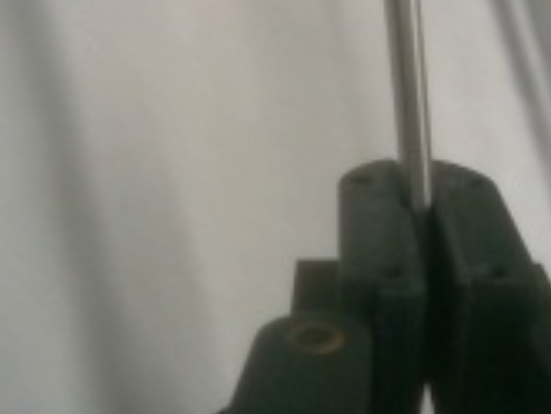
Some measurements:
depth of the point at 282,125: 16.1 cm
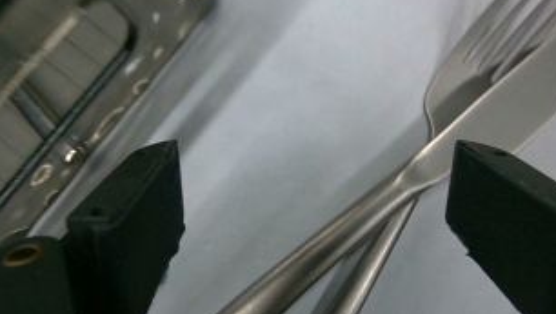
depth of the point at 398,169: 13.4 cm
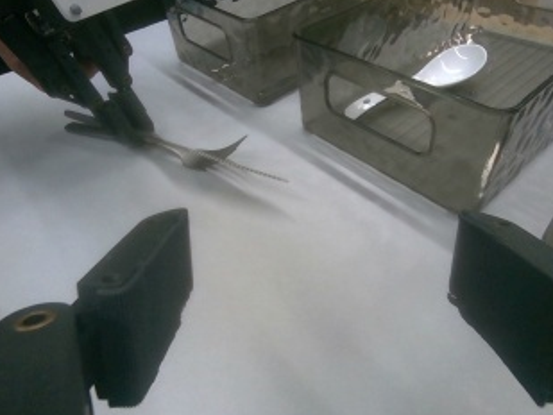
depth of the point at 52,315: 6.5 cm
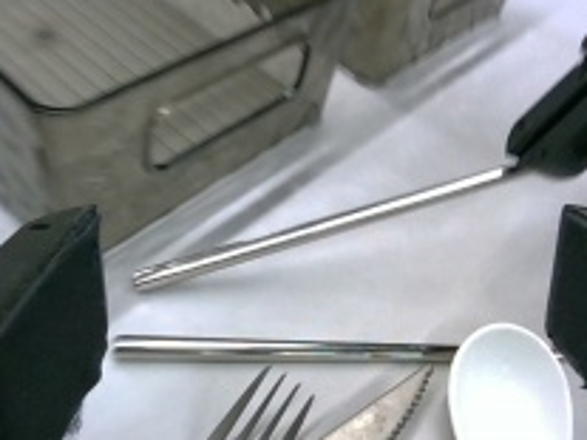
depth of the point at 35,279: 7.4 cm
